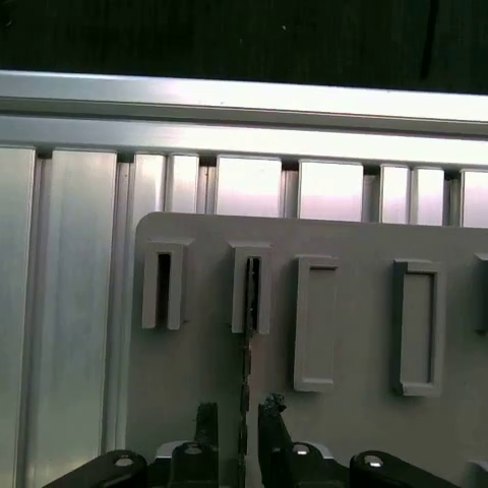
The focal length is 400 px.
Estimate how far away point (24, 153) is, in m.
0.19
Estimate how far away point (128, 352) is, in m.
0.19
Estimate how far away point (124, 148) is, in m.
0.19
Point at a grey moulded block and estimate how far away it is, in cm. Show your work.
Position in the image: (419, 280)
Edge pixels: (417, 396), (420, 261)
Size in the image = √((420 − 417)² + (396 − 261)²) = 135 px
Real size ≈ 5.9 cm
Depth = focal length × real size / size in the image = 400 × 5.9 / 135 = 17.5 cm
